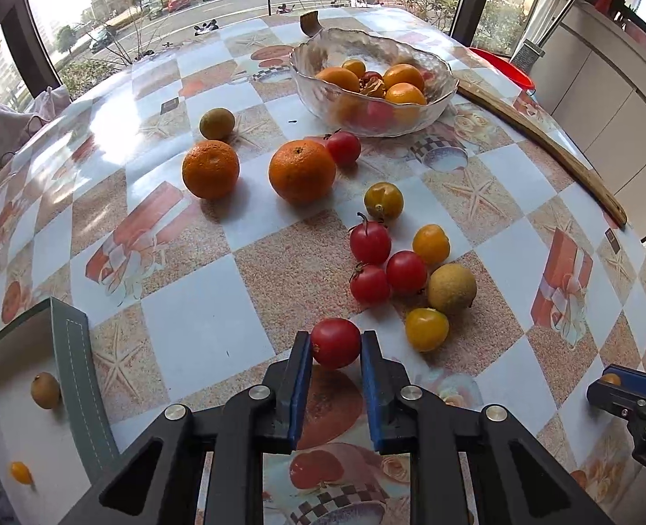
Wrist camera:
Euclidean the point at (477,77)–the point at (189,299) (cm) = 37.6
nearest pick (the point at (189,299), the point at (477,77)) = point at (189,299)
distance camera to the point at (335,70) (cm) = 17.5
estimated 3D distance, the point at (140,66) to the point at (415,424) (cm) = 46.2
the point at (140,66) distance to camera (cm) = 25.0
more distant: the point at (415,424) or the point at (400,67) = point at (400,67)
